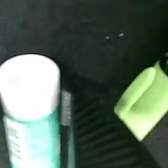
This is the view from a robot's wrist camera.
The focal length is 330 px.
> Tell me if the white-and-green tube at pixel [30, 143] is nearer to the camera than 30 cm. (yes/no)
yes
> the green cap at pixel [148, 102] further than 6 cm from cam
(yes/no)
yes
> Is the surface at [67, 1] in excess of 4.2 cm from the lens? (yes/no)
yes
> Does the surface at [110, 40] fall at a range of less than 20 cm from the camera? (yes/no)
yes
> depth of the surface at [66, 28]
11 cm
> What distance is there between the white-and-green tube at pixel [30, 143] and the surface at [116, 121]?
4 cm
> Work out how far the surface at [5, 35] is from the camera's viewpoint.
11 cm
